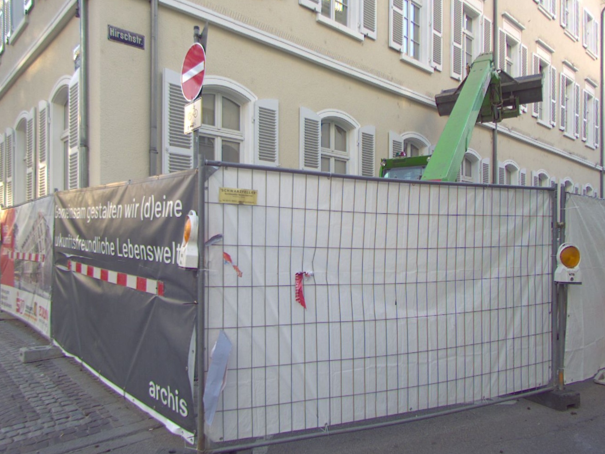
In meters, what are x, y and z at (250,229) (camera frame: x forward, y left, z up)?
(3.08, 0.35, -0.01)

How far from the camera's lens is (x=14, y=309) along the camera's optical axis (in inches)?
285

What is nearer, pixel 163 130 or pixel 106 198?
pixel 106 198

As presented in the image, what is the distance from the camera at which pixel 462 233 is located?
3901 millimetres

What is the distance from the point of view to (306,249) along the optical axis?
10.8ft

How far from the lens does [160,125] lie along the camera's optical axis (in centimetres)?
672

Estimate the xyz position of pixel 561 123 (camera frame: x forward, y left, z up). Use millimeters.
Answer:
(18611, -10047, 3864)

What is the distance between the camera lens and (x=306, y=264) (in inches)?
129

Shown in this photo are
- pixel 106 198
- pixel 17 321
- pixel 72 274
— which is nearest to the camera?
pixel 106 198

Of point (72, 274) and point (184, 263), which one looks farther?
point (72, 274)

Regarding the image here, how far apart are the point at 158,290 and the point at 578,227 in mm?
3952

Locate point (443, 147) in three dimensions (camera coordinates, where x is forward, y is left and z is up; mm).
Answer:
(6529, -1944, 1066)

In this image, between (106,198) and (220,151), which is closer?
(106,198)

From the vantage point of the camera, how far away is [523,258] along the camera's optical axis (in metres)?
4.27

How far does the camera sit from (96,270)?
4351mm

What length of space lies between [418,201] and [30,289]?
580cm

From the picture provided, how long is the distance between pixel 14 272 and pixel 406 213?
263 inches

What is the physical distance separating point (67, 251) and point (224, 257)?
9.85 feet

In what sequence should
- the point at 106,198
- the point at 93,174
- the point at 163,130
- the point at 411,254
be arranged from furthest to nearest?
1. the point at 163,130
2. the point at 93,174
3. the point at 106,198
4. the point at 411,254

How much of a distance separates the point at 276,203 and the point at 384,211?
903 millimetres

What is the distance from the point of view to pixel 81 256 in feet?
15.4

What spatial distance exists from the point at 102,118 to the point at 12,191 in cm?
516

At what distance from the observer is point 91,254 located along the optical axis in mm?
4431
